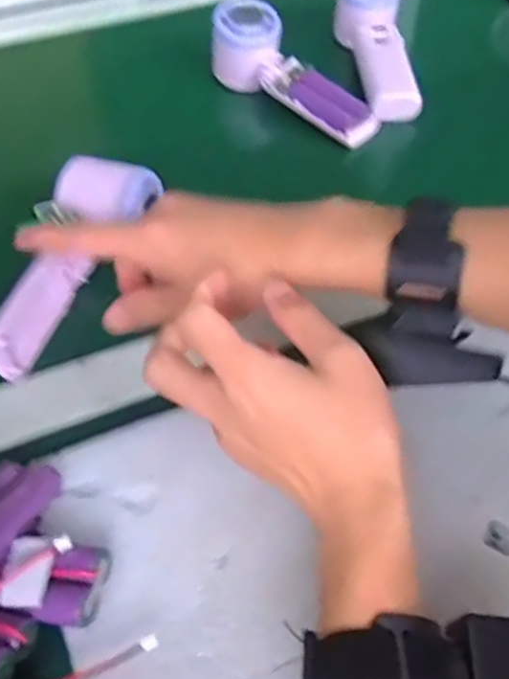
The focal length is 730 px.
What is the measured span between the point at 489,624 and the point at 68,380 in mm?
261

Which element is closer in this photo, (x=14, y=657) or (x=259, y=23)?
(x=14, y=657)

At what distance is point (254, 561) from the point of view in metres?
0.355

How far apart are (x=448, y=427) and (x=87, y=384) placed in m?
0.206

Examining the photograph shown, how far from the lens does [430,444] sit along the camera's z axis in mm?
389

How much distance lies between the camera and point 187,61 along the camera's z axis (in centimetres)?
70.1

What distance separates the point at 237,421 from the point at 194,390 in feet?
0.083

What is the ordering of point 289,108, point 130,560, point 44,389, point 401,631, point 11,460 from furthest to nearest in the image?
point 289,108 → point 44,389 → point 11,460 → point 130,560 → point 401,631

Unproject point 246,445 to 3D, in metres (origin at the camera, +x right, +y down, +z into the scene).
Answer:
(-0.004, 0.047, 0.327)

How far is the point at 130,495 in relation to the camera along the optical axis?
0.374 meters

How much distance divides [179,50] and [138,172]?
27.0 centimetres

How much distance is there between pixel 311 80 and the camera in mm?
603

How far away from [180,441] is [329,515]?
0.108 meters

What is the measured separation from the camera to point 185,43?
0.690 m

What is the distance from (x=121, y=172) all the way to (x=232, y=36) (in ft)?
0.641

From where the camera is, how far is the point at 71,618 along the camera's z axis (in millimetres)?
330

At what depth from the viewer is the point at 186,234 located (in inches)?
14.82

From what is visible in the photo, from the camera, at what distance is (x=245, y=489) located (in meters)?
0.372

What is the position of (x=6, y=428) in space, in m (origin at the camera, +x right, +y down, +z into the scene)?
(-0.139, 0.050, 0.410)

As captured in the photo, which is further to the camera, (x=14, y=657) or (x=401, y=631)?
(x=14, y=657)

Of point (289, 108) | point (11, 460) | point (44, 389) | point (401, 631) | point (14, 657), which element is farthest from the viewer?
point (289, 108)

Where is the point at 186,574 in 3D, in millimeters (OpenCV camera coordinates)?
(-33, 112, 351)

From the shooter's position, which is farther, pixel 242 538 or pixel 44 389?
pixel 44 389
